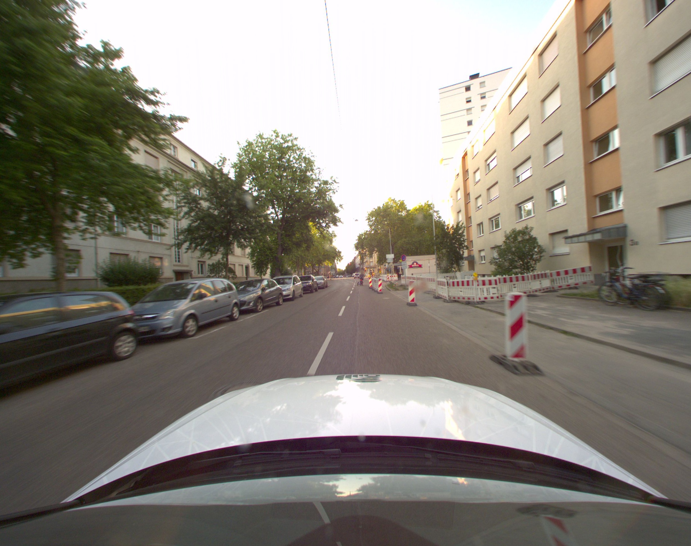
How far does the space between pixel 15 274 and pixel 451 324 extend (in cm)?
2128

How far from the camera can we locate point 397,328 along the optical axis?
7433mm

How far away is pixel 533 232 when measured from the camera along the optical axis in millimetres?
17909

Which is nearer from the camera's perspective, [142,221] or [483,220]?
[142,221]

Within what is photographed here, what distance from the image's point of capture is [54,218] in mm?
8779

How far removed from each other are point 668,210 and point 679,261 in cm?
198

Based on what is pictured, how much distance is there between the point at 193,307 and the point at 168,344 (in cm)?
120

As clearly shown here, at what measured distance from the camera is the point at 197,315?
7.81 m

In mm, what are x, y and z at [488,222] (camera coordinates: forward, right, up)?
(25084, 13686, 4707)

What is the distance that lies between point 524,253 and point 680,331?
1166 centimetres

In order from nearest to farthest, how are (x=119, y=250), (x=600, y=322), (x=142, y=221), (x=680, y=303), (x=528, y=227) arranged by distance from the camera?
(x=600, y=322) → (x=680, y=303) → (x=142, y=221) → (x=528, y=227) → (x=119, y=250)

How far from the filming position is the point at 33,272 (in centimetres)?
1529

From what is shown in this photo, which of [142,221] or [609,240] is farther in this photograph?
[609,240]

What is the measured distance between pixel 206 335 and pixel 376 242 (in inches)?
2060

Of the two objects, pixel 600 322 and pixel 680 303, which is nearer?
pixel 600 322

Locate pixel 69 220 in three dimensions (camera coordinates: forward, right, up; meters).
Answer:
(9.70, -9.58, 1.80)

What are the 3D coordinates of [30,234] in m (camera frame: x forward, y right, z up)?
(10.55, -11.85, 1.45)

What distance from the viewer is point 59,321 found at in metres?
4.81

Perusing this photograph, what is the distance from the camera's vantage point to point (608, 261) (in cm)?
1295

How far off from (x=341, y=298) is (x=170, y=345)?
1153 centimetres

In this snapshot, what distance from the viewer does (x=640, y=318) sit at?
6292 millimetres

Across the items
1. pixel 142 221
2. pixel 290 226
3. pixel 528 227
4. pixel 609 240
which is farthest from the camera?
pixel 290 226

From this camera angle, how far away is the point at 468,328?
279 inches
